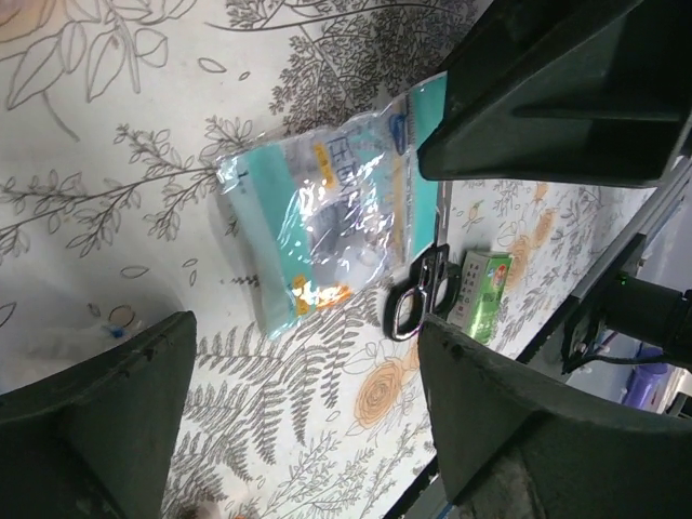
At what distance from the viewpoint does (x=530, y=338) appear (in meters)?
0.417

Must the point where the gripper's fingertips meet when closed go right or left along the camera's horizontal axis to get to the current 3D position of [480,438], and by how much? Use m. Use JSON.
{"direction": "right", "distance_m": 0.041}

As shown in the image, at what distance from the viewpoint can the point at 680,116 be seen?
0.490ft

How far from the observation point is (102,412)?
8.1cm

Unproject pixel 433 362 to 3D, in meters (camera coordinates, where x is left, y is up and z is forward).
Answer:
(-0.024, -0.029, 0.131)

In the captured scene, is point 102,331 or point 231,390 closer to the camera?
point 102,331

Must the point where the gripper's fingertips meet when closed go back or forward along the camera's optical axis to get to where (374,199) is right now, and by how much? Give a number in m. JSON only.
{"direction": "forward", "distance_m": 0.028}

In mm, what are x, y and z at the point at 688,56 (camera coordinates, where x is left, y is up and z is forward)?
(-99, 59, 143)

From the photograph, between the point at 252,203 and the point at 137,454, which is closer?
the point at 137,454

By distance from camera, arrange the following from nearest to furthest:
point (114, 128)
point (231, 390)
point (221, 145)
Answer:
point (114, 128)
point (221, 145)
point (231, 390)

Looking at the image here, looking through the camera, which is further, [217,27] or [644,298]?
[644,298]

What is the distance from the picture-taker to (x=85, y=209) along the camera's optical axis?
115 millimetres

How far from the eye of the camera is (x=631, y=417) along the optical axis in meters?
0.070

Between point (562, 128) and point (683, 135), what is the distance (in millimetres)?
34

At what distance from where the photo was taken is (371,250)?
0.185 meters

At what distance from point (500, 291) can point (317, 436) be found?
0.141m

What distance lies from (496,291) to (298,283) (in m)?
0.161

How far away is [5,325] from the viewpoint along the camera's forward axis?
109 mm

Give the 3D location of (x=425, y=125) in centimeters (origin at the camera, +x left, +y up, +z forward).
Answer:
(-3.1, 5.3, 18.7)

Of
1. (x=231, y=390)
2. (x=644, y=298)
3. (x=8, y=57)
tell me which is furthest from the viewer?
(x=644, y=298)

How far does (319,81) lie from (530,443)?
0.129 meters

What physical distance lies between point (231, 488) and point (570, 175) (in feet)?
0.588

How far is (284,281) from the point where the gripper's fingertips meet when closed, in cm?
1.9

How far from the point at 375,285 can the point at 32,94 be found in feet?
0.511

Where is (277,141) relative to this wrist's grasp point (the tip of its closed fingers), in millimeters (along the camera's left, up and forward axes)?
(9, 59, 3)

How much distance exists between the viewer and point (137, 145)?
120 mm

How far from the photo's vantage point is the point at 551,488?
6.8 cm
